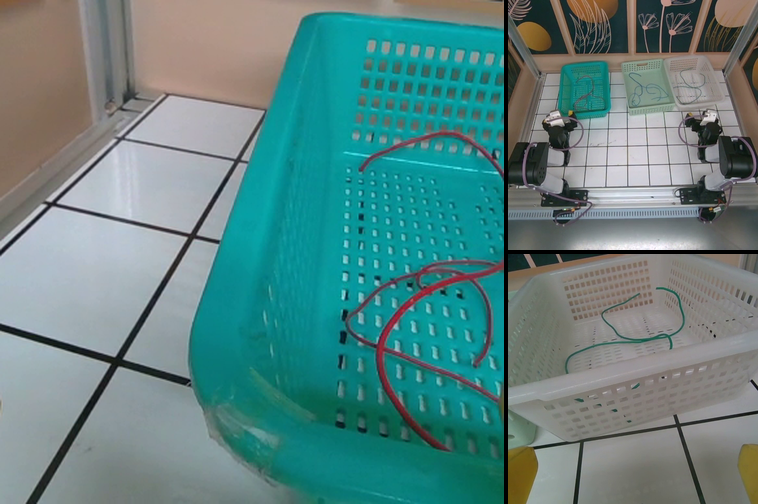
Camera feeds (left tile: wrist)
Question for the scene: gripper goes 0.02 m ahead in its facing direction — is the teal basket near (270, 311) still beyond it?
Yep
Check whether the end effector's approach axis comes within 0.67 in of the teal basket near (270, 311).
Nope
